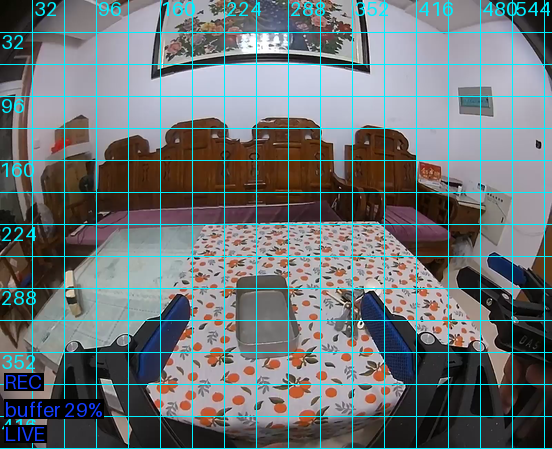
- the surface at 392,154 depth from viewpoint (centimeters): 149
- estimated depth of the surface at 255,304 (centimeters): 51
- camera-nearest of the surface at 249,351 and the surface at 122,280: surface at 249,351
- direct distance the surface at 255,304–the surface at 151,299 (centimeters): 30
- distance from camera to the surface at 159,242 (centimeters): 80
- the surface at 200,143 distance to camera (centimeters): 145
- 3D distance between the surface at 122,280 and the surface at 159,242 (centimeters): 27
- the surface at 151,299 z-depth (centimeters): 50
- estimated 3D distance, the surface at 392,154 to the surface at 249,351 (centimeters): 178
